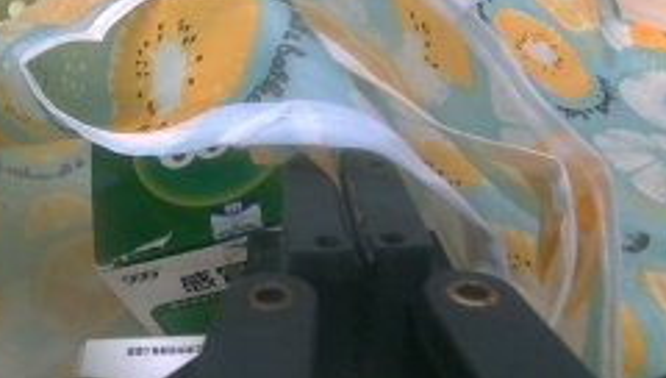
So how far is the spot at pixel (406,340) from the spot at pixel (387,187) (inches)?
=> approximately 1.0in
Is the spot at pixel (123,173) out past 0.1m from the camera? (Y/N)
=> Y
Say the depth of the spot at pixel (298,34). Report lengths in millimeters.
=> approximately 131mm
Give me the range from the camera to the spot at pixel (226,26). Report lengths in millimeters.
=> approximately 140mm
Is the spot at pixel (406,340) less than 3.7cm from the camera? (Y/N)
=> N
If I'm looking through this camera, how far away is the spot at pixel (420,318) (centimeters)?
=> approximately 7.4cm
